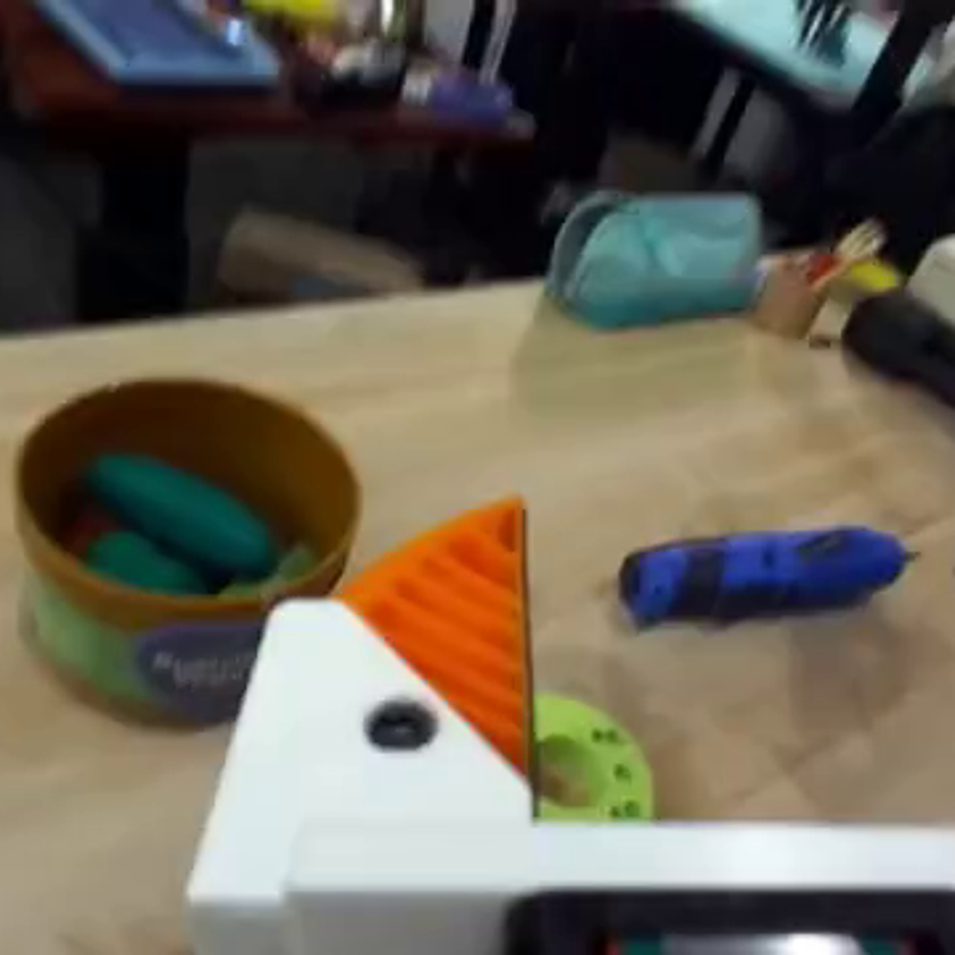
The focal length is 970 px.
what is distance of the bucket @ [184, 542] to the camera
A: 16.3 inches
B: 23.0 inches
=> A
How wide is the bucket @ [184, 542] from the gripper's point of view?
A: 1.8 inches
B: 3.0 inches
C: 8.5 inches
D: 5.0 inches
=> D
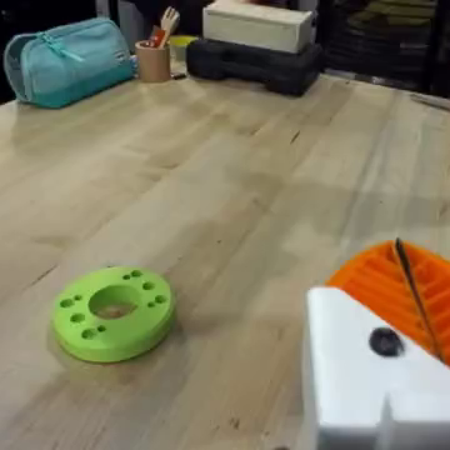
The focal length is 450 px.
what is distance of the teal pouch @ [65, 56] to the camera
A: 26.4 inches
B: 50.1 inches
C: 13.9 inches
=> A
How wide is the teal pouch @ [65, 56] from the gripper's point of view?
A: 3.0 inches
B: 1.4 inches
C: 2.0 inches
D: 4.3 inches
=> D
